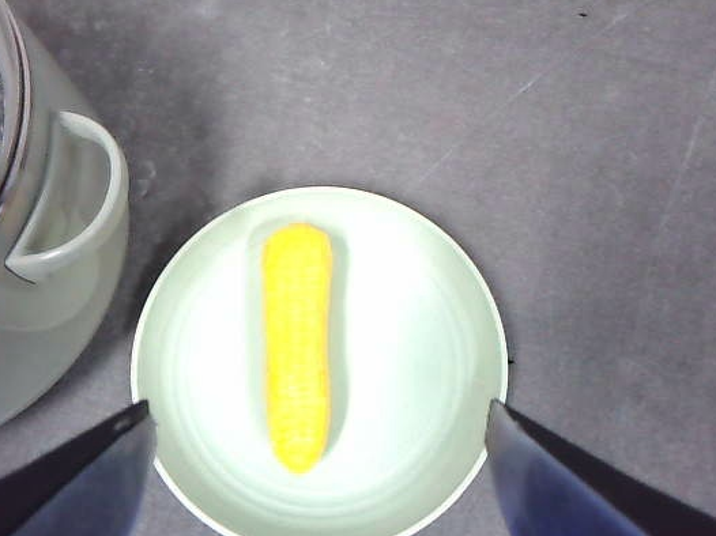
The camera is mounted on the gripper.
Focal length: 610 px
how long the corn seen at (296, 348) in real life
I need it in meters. 0.134 meters
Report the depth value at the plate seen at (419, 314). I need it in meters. 0.353 meters
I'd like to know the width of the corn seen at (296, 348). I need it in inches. 1.3 inches
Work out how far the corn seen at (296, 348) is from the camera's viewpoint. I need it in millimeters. 316 millimeters
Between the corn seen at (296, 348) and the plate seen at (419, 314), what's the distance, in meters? 0.081 meters
